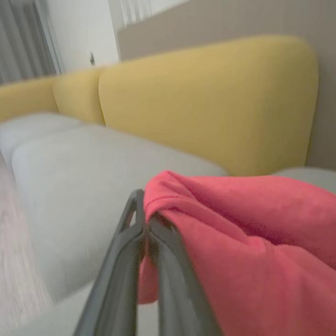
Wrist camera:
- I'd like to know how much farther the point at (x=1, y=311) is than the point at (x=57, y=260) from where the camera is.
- roughly 22.8 centimetres
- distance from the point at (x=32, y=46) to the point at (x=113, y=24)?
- roughly 196.9 centimetres
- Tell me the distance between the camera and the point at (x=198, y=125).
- roughly 82.1 centimetres
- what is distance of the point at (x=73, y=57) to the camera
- roughly 240.0 centimetres
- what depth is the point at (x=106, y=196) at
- roughly 58.0 centimetres
